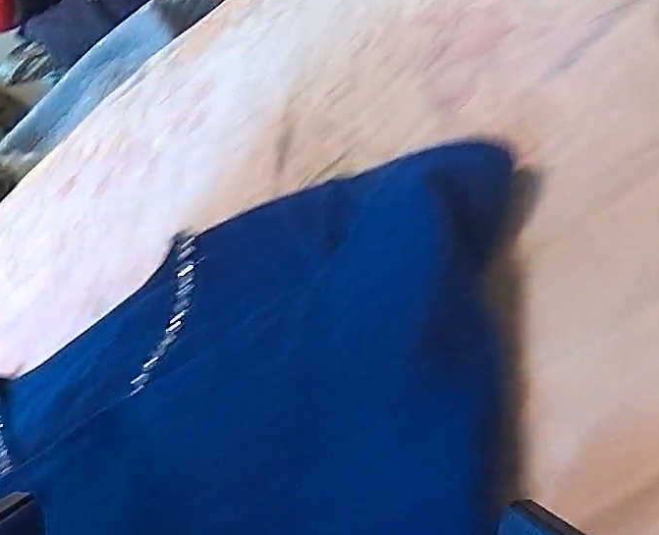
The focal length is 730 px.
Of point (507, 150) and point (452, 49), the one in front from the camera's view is point (507, 150).
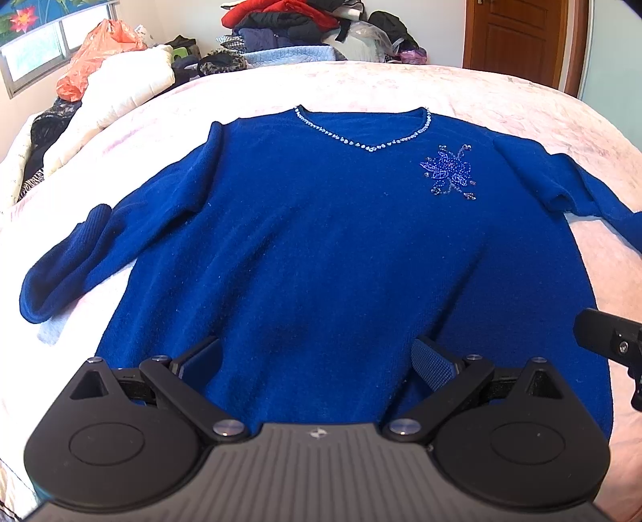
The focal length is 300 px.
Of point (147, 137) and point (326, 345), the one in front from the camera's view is point (326, 345).
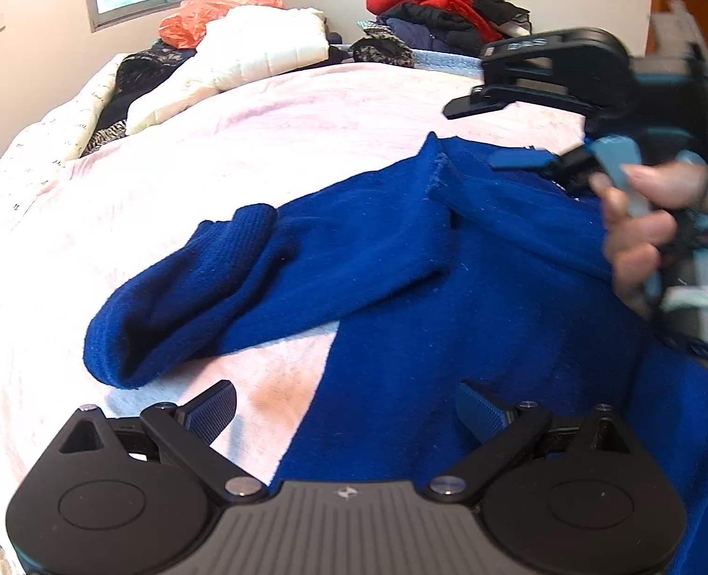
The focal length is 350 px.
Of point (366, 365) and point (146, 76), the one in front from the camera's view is point (366, 365).
